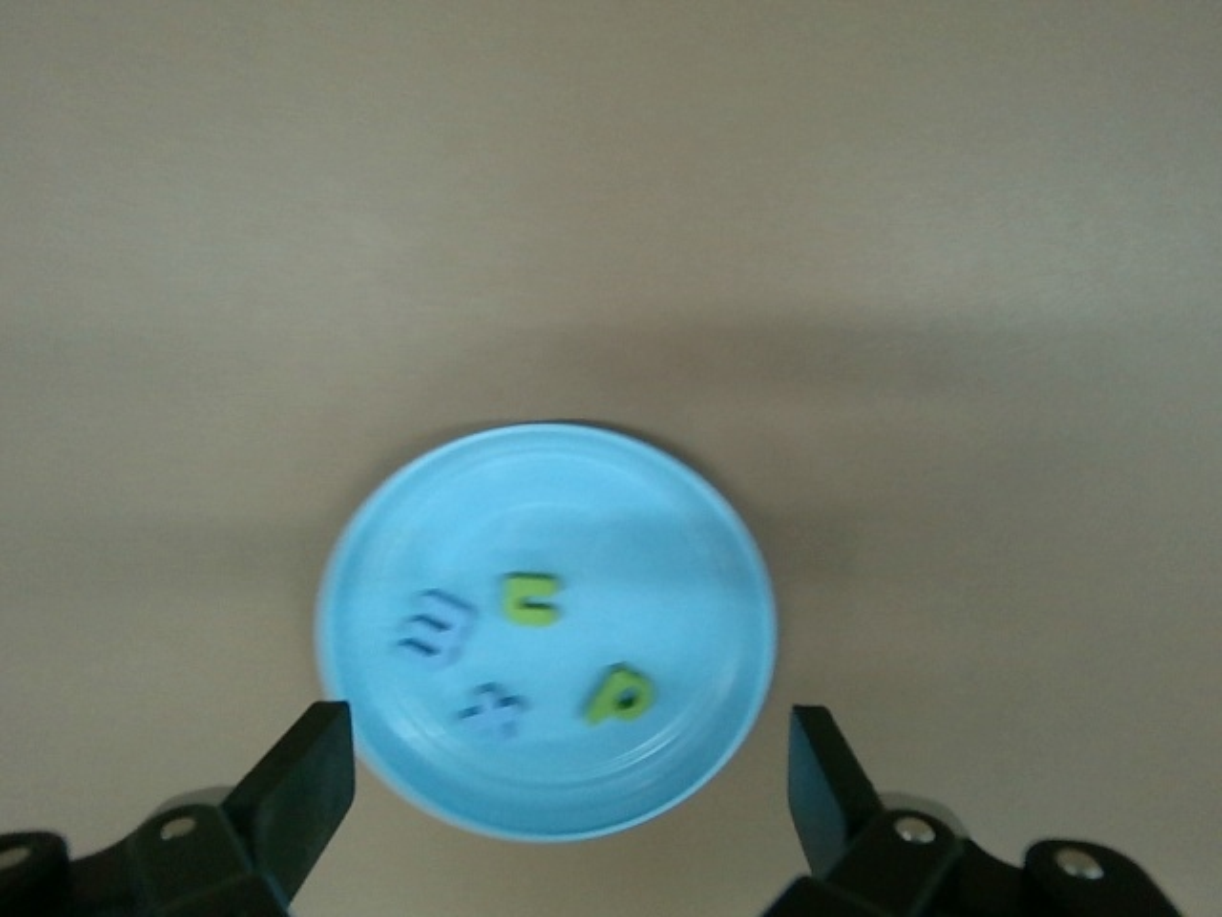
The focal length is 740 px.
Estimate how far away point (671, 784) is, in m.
0.348
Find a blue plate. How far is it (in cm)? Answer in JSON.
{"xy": [548, 621], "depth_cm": 33.9}
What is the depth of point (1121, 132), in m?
0.315
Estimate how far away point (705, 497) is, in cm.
31.3
